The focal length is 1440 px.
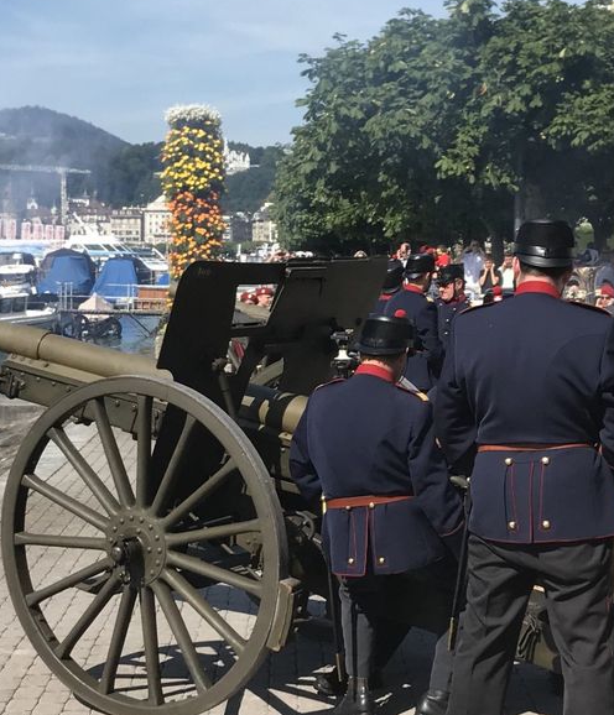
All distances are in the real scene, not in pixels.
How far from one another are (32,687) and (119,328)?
4816cm

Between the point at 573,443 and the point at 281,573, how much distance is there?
127 cm

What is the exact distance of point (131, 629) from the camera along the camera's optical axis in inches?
283

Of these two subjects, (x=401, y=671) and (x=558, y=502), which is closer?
(x=558, y=502)

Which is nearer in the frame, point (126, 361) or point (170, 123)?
point (126, 361)

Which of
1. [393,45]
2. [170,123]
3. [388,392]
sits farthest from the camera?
[393,45]

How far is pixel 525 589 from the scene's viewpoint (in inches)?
188

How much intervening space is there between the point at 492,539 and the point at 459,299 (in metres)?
7.99

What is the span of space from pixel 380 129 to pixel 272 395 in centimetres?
2363

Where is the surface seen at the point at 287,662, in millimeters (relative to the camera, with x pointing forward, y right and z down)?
(6709, -88, 1408)

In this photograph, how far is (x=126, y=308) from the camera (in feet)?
180

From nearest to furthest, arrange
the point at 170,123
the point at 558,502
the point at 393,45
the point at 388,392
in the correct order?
the point at 558,502 → the point at 388,392 → the point at 170,123 → the point at 393,45

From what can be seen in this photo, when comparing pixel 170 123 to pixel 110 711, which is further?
pixel 170 123

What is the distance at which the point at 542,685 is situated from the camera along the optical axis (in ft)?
20.5

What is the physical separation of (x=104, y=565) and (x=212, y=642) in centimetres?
127

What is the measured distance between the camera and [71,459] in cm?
608

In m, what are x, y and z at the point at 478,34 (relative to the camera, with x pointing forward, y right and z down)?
(29.20, 3.49, -6.60)

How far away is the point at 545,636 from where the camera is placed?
16.8 feet

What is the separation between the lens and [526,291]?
4823 mm

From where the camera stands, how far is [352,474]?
5595 mm

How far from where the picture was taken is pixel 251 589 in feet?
17.9

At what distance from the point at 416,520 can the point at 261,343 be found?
4.22 feet

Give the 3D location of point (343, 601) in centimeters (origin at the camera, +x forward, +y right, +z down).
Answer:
(573, 14, 96)
